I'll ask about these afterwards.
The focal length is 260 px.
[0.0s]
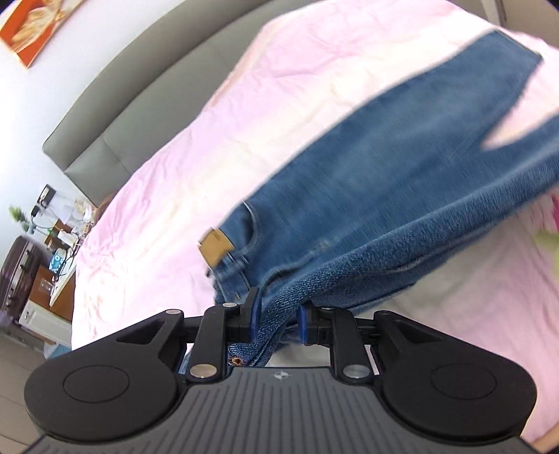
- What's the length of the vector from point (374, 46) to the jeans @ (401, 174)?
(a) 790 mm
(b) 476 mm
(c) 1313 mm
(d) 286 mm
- b
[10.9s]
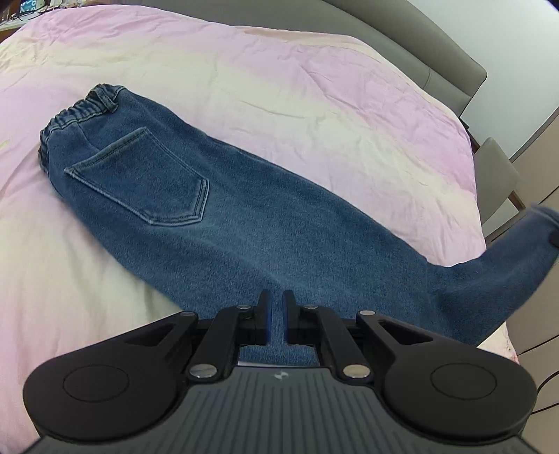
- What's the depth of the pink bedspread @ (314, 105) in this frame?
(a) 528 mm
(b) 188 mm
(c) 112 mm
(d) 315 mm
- a
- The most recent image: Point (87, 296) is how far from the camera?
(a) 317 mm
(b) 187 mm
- b
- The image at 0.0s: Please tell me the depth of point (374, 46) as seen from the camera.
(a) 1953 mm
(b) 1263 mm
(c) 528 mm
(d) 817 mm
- c
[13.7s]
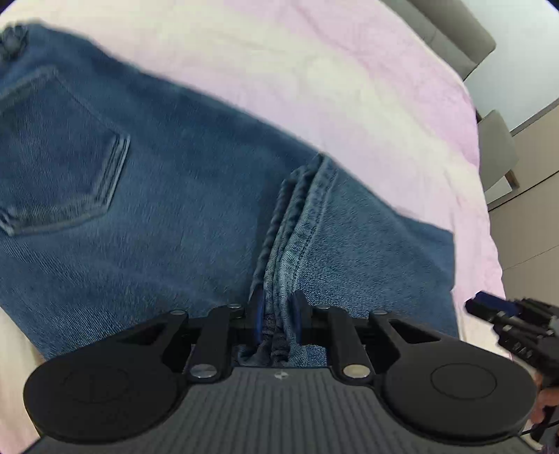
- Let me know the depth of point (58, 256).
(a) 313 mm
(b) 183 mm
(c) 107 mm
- c
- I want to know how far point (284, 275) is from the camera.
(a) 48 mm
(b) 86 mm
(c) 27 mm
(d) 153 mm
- d
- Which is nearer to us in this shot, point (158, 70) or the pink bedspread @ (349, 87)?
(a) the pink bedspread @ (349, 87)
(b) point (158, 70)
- b
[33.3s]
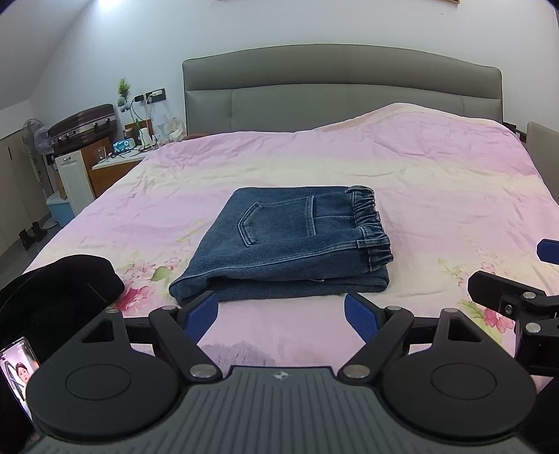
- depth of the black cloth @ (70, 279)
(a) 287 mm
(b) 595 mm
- a
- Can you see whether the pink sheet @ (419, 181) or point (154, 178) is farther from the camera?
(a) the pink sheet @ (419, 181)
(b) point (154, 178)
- b
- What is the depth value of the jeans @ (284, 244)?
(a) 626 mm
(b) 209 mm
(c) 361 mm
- c
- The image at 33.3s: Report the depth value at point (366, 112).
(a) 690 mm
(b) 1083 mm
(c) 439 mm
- b
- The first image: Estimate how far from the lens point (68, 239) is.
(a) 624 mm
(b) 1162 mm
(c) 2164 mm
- b
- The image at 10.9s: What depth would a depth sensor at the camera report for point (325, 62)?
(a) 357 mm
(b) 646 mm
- b
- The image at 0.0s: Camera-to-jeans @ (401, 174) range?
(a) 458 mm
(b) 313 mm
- b
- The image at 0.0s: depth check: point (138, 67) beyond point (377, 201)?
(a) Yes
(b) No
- a
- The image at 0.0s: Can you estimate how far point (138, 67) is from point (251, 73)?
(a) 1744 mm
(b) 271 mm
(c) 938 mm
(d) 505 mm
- d
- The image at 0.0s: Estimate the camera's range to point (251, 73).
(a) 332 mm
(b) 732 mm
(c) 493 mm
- b
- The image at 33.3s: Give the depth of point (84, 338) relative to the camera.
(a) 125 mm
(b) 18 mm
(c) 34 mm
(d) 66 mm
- d
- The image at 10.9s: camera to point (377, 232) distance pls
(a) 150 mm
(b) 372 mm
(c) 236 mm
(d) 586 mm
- b
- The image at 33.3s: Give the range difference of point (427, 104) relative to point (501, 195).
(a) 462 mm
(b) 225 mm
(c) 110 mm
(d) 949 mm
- a
